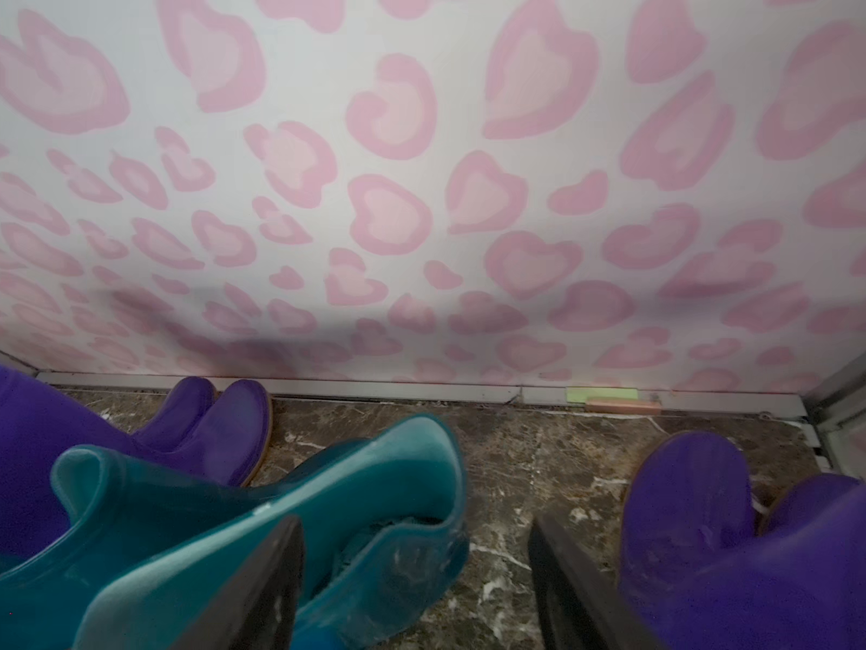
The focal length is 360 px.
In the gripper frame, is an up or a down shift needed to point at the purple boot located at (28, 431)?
down

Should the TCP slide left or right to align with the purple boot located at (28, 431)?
left

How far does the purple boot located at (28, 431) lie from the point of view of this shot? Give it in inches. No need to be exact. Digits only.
10

